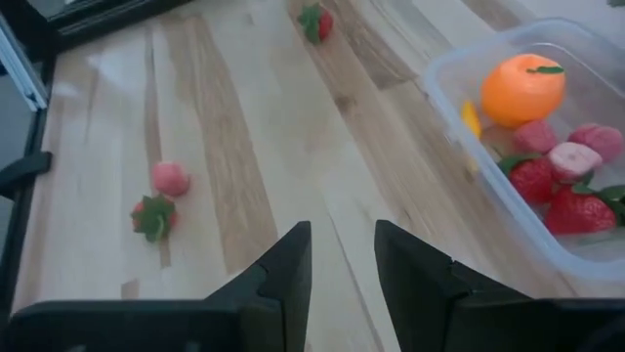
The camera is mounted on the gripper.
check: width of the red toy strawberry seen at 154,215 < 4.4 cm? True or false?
True
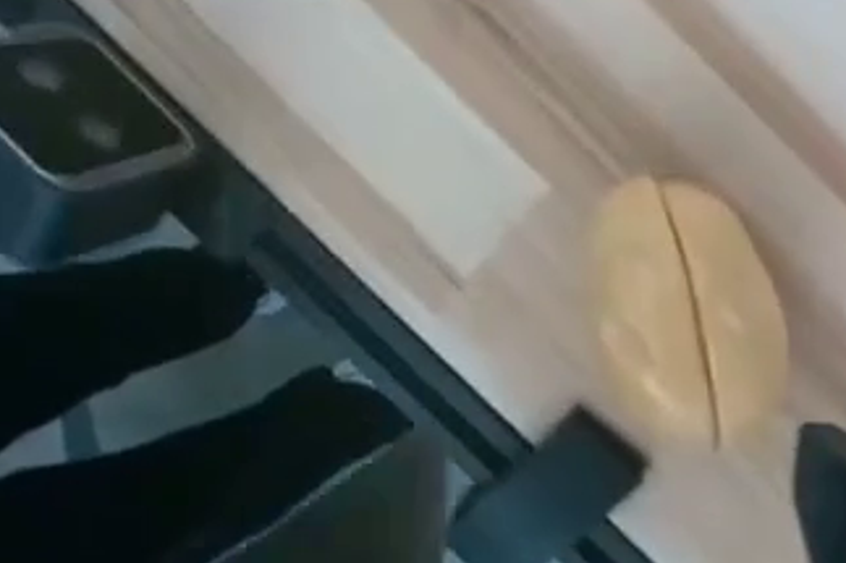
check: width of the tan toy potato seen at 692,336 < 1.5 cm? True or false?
False
